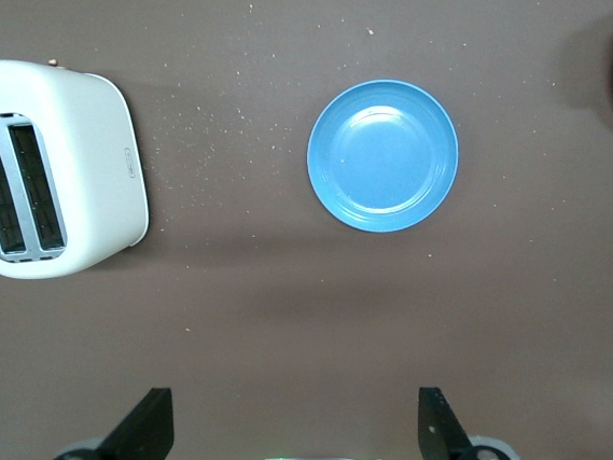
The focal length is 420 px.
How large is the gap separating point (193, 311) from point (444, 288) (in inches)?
14.85

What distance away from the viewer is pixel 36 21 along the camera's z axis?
54.9cm

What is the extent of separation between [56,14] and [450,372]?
0.743m

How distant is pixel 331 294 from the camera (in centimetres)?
61.8

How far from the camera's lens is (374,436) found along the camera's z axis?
67.2 cm

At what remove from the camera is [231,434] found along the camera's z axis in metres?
0.681

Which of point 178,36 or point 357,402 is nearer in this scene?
point 178,36

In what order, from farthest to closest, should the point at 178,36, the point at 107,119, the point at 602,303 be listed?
the point at 602,303 > the point at 178,36 > the point at 107,119

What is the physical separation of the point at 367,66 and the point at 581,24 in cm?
27.7

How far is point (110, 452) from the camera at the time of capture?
0.376 feet

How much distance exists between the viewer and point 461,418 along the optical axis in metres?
0.657

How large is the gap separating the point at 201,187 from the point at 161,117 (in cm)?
10.6

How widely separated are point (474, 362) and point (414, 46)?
1.543ft

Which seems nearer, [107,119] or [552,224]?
[107,119]

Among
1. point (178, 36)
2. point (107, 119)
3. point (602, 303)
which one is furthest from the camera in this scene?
point (602, 303)

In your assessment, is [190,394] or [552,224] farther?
[190,394]

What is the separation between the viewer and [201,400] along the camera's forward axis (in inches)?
26.31

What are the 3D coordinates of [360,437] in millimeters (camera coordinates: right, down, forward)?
(89, 342, 673)

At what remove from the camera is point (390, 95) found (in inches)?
21.17

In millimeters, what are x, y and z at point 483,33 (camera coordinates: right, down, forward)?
(227, -252, 529)

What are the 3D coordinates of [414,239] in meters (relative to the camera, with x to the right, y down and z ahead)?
(0.155, 0.014, 0.594)

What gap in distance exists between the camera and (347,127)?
0.554 m

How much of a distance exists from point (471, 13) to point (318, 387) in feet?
1.882
